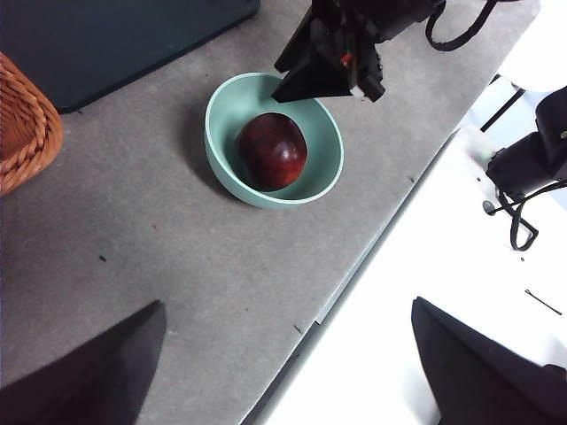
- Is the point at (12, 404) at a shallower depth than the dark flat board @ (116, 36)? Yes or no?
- Yes
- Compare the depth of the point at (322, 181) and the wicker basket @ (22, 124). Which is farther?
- The point at (322, 181)
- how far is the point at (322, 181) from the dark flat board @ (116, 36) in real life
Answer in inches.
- 8.8 inches
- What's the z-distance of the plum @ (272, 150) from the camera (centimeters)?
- 31.6 centimeters
